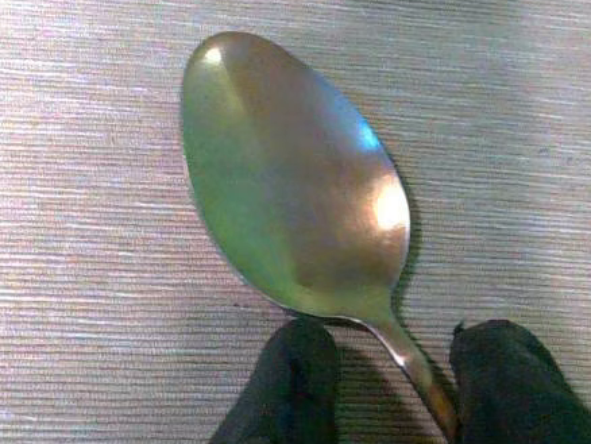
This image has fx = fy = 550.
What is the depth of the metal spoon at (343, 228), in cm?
11.4
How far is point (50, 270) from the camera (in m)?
0.106
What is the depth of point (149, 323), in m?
0.104
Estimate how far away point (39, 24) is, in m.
0.124
